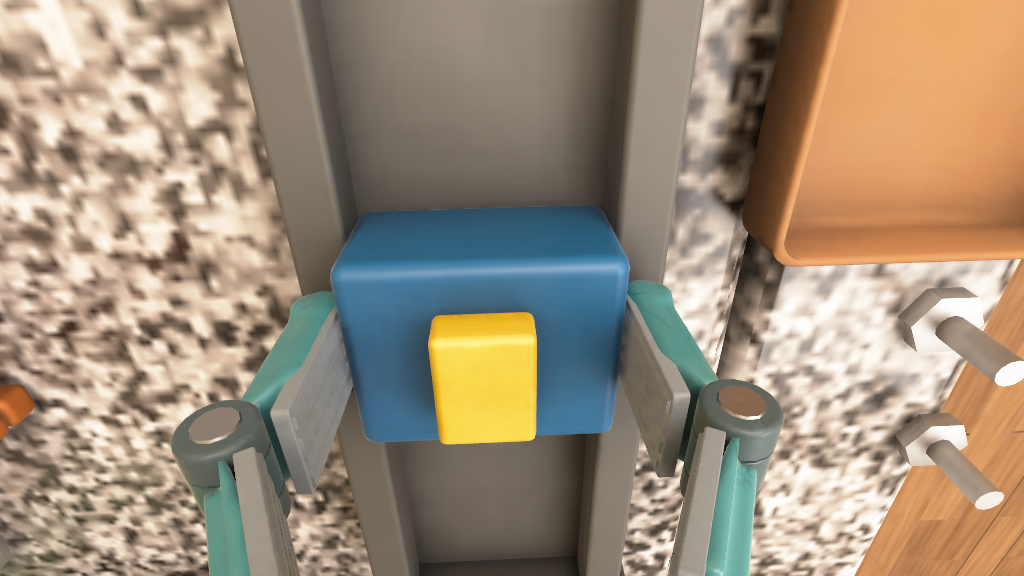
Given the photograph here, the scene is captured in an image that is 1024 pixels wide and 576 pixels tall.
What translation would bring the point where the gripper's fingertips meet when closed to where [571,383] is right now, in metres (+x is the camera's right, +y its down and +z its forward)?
(0.022, 0.010, 0.000)

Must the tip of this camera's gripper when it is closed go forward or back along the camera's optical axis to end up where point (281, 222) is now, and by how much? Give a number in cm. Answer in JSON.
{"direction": "forward", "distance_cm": 2.6}

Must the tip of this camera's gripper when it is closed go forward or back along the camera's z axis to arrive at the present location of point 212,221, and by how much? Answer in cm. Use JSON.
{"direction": "forward", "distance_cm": 2.5}

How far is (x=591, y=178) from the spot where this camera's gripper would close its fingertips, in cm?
5.5

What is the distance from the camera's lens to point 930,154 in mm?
156

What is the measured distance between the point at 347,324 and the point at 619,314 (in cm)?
6.5

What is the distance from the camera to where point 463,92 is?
135 millimetres

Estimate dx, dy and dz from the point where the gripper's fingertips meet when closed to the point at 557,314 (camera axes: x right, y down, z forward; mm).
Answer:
(18, -8, -10)

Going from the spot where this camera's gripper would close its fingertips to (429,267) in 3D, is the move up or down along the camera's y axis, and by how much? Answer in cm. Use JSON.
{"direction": "up", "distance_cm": 1.9}

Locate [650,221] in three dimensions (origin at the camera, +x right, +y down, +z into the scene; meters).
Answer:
(0.036, -0.017, 0.136)

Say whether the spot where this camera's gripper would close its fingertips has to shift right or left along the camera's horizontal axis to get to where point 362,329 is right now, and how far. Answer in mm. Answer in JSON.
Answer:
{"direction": "left", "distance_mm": 29}

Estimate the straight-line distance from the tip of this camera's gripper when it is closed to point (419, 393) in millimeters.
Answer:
21

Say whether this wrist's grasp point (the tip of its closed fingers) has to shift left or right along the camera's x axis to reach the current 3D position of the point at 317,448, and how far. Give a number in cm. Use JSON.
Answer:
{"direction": "left", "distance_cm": 3.4}

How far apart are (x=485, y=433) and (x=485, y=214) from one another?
2.27 inches

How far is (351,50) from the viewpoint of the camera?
5.08 inches

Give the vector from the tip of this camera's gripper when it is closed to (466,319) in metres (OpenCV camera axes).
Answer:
(-0.004, -0.007, -0.015)

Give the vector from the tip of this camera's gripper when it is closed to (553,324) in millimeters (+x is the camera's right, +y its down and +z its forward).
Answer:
(17, -6, -9)

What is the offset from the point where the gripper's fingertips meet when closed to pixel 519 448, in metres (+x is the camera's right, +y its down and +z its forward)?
(0.010, 0.047, 0.065)

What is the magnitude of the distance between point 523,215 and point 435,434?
64mm

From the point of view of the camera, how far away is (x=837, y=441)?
22.0 cm
